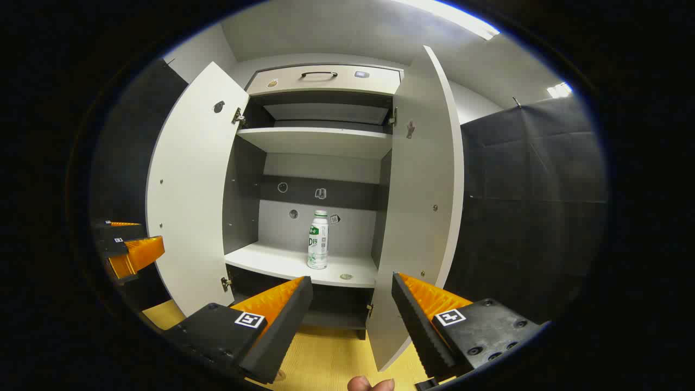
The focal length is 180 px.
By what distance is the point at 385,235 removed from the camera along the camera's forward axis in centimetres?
40.9

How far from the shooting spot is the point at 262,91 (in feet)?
1.337

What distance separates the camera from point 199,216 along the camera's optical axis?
1.039 feet

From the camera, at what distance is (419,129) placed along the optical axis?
0.843 feet

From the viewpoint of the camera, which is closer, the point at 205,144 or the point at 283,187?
the point at 205,144

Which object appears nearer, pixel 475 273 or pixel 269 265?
pixel 269 265

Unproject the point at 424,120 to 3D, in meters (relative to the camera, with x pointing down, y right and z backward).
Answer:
(-0.146, 0.124, -0.237)

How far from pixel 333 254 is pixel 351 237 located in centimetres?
11.3

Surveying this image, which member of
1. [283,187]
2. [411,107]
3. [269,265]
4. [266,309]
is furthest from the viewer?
[283,187]

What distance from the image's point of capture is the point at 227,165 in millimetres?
417

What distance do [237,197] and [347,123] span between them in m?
0.565

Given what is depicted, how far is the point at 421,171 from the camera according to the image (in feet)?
0.822

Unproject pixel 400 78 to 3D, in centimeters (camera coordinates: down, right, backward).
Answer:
(-45.5, 17.2, -42.1)

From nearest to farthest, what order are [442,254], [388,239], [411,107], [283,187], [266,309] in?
1. [266,309]
2. [442,254]
3. [411,107]
4. [388,239]
5. [283,187]

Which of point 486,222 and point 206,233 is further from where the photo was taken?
point 486,222

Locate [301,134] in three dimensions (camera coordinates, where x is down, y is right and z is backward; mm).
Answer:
(-217, -137, -464)

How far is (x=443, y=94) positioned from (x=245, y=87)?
0.591 metres

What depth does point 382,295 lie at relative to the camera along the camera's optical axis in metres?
0.342

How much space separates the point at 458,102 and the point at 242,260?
1938mm

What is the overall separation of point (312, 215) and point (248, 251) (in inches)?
12.26

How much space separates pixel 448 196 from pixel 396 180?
0.696 feet

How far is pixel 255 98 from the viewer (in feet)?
1.431

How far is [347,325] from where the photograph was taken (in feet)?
1.441
